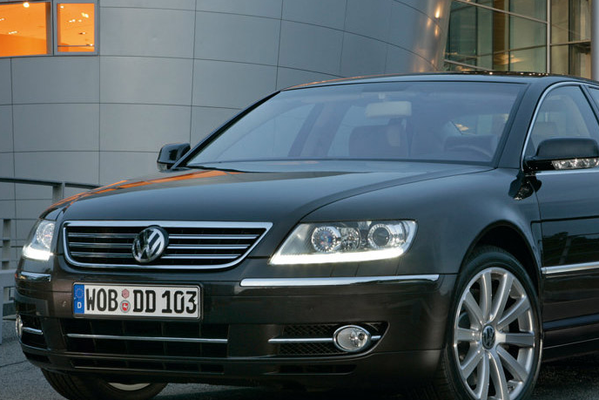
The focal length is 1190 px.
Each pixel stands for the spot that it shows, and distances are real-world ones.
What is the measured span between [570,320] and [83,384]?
2.20 meters

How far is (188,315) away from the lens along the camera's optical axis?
4.41m

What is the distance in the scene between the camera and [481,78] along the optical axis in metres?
5.96

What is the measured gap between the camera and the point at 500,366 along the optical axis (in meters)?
4.87

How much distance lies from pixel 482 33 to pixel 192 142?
19.0 m

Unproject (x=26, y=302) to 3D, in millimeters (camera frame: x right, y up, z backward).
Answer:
(-1111, -418, -4924)

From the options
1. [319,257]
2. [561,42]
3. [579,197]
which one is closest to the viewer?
[319,257]

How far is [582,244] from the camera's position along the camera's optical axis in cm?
545

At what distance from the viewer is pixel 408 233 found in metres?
4.42

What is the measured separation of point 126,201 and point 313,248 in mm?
889

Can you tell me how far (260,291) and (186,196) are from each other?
0.63 meters

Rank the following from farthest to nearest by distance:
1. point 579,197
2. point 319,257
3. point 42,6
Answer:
point 42,6
point 579,197
point 319,257

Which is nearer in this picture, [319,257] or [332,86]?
[319,257]

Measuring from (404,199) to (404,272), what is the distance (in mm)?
311

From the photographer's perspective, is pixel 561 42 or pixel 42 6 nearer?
pixel 42 6

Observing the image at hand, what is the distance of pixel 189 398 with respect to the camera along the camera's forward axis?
572cm

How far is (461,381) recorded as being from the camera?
180 inches

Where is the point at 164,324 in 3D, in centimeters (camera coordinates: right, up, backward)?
(-50, -46, -447)

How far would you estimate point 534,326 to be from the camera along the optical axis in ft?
16.6

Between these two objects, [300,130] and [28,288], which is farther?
[300,130]

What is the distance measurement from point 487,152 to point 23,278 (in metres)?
2.09

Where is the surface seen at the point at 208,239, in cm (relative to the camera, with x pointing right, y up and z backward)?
(-34, -15, -446)

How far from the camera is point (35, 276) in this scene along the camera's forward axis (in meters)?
4.87
